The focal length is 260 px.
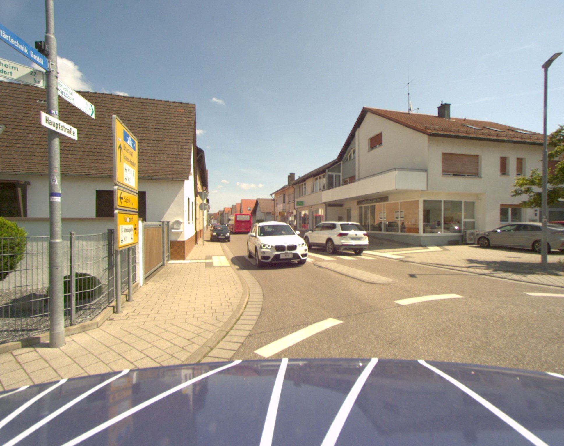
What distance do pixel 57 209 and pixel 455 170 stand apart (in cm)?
2048

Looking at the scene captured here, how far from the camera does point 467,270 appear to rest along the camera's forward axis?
906cm

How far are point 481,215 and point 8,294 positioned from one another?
22258 mm

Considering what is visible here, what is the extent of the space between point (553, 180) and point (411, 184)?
6546 mm

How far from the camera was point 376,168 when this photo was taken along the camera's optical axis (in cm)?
2097

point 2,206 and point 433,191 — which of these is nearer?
point 2,206

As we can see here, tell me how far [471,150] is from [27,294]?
70.0ft

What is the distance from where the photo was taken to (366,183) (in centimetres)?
1835

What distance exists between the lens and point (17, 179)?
32.0 feet

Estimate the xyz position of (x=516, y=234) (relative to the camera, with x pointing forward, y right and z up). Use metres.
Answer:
(13.39, 12.03, -0.60)

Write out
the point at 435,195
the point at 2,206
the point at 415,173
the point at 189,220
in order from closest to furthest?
the point at 2,206, the point at 189,220, the point at 415,173, the point at 435,195

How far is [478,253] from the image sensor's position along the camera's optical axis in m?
13.2

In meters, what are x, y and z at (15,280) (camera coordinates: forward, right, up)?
(5.55, -5.53, -1.20)

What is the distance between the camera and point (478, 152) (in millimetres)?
16663

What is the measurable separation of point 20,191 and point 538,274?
1759cm

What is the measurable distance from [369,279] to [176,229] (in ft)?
25.6

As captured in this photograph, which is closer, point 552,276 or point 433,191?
point 552,276

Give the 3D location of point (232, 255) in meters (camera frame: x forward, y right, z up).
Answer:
(14.16, -2.62, -1.74)

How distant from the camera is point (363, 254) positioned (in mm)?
13061

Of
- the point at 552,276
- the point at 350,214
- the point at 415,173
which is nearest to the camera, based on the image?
the point at 552,276

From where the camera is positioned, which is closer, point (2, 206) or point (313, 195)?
point (2, 206)

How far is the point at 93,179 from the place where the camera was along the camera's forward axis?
10.1 meters

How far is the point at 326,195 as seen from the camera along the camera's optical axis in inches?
984
